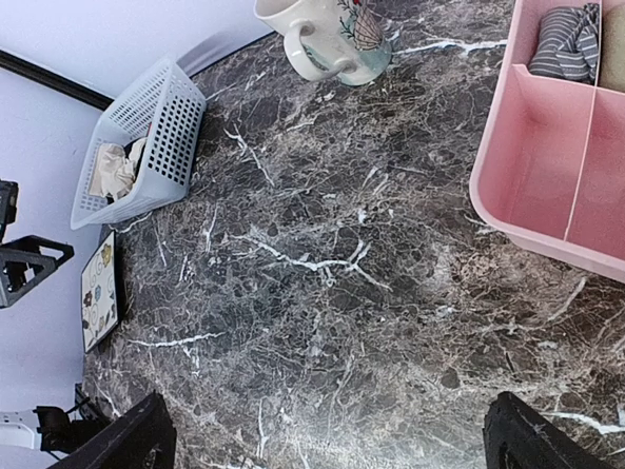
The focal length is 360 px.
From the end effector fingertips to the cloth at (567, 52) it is 0.274 metres.
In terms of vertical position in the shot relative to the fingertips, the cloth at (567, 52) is further up.
